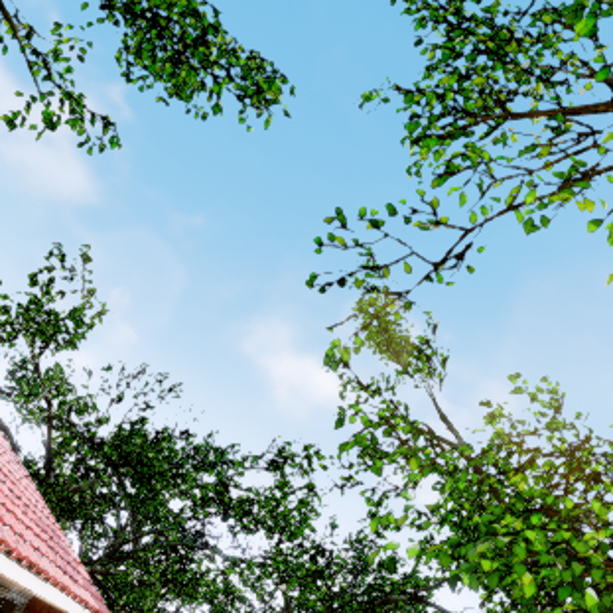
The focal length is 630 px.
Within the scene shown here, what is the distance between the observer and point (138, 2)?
10.5 m

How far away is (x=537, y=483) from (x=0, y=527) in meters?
7.70

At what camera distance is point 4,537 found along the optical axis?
7807 mm

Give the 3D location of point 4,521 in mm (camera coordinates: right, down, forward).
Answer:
(-4159, 2948, 8385)

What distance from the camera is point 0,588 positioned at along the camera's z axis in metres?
9.50

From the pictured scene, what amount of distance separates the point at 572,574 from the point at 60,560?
33.9ft

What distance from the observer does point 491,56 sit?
8.92 metres

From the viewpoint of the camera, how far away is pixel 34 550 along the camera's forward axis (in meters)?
9.59

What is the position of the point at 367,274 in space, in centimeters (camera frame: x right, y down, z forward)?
(160, -85, 1731)

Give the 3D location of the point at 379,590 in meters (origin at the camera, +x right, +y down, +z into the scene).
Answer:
(2.58, 10.39, 23.20)

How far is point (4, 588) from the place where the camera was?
9.69 metres

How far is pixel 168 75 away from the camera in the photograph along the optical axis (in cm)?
1287

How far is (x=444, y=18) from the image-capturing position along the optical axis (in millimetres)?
9258

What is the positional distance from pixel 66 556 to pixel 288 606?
971 cm

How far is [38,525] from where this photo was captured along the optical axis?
11711mm
